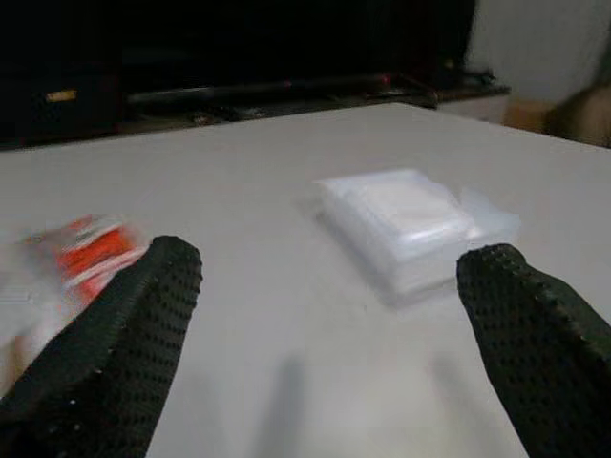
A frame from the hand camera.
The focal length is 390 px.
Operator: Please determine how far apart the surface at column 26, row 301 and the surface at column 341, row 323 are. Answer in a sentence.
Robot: The Euclidean distance from the surface at column 26, row 301 to the surface at column 341, row 323 measures 20.7 cm.
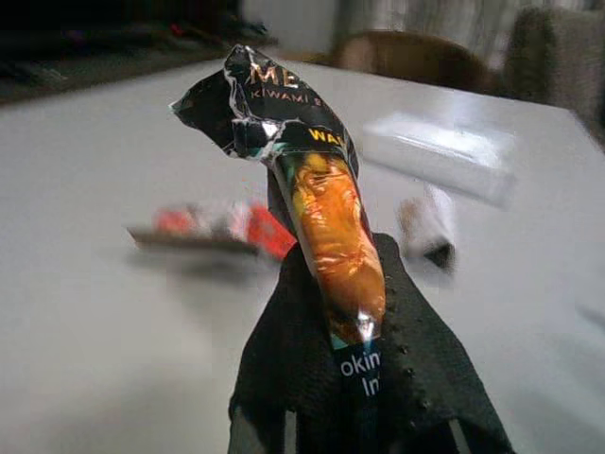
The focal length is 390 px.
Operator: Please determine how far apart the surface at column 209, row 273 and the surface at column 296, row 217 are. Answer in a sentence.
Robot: The Euclidean distance from the surface at column 209, row 273 to the surface at column 296, row 217 measures 17.5 cm.
